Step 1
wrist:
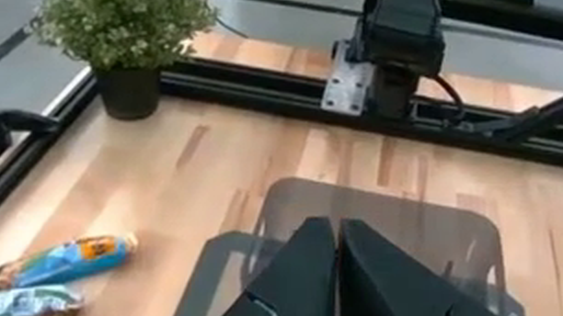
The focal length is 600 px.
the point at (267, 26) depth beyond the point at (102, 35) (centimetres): 212.9
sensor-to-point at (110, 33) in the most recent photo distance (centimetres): 58.7
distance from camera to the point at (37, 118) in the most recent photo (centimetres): 64.8
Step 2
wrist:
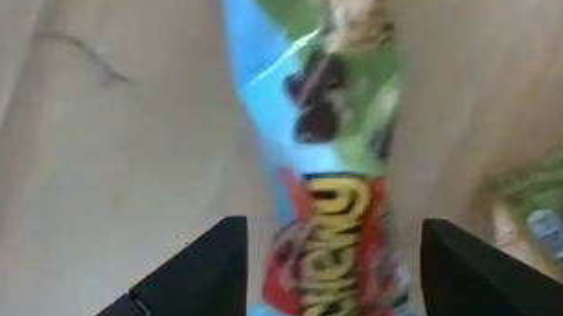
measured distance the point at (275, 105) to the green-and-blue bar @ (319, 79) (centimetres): 0.9
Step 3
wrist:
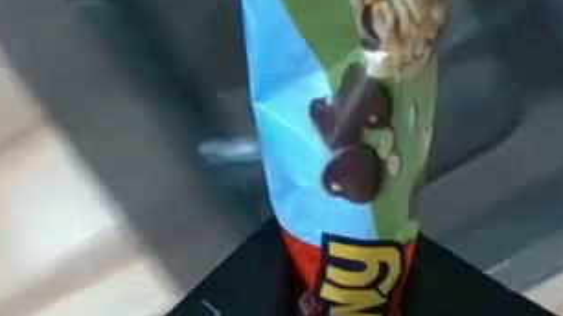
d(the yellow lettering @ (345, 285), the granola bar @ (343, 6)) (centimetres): 3.7
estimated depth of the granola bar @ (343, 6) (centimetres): 6.8
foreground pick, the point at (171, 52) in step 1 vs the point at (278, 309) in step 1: point at (278, 309) in step 1
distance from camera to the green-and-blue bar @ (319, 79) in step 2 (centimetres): 9.7
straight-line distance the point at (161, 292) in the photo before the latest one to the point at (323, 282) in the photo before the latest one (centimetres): 4.2
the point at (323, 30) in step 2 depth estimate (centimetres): 9.5
